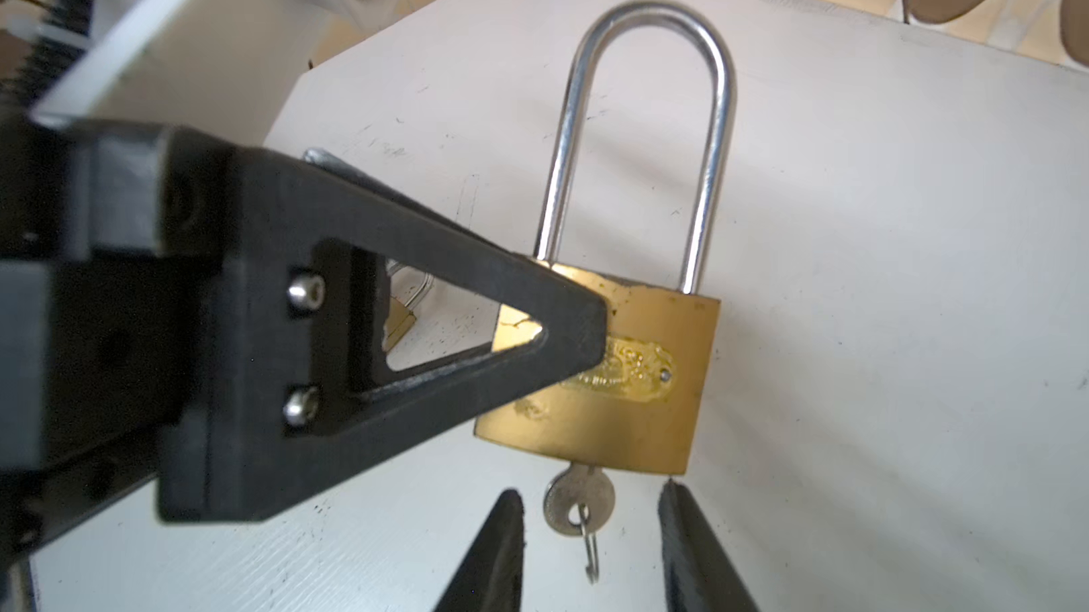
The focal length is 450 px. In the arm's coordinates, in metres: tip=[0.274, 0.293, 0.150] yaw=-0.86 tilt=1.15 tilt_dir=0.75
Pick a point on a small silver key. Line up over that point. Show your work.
Small silver key: at (578, 494)
Going straight down, the gripper lands at: (615, 581)
Offset right in the picture ≈ -0.004 m
Offset up in the picture ≈ 0.009 m
Picture right, in the arm's axes = (cos(yaw), sin(yaw)) = (cos(-0.86), sin(-0.86)) = (0.652, -0.758)
Picture up, in the arm's axes = (-sin(yaw), cos(yaw)) = (0.758, 0.652)
Move = offset right * picture right + offset up * picture up = -0.004 * (0.652, -0.758) + 0.009 * (0.758, 0.652) = (0.004, 0.009) m
Goal = tip + move = (0.274, 0.293) + (0.004, 0.009) = (0.278, 0.302) m
Distance to move = sqrt(0.004^2 + 0.009^2) = 0.010 m
Lined up before moving (within 0.02 m)? 0.010 < 0.02, so yes
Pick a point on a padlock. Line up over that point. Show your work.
Padlock: at (618, 415)
Going straight down, the gripper lands at: (615, 581)
Offset right in the picture ≈ 0.008 m
Offset up in the picture ≈ 0.023 m
Picture right, in the arm's axes = (cos(yaw), sin(yaw)) = (cos(-0.86), sin(-0.86)) = (0.652, -0.758)
Picture up, in the arm's axes = (-sin(yaw), cos(yaw)) = (0.758, 0.652)
Move = offset right * picture right + offset up * picture up = 0.008 * (0.652, -0.758) + 0.023 * (0.758, 0.652) = (0.023, 0.009) m
Goal = tip + move = (0.274, 0.293) + (0.023, 0.009) = (0.297, 0.302) m
Distance to move = sqrt(0.023^2 + 0.009^2) = 0.025 m
Lined up before moving (within 0.02 m)? 0.025 >= 0.02, so no
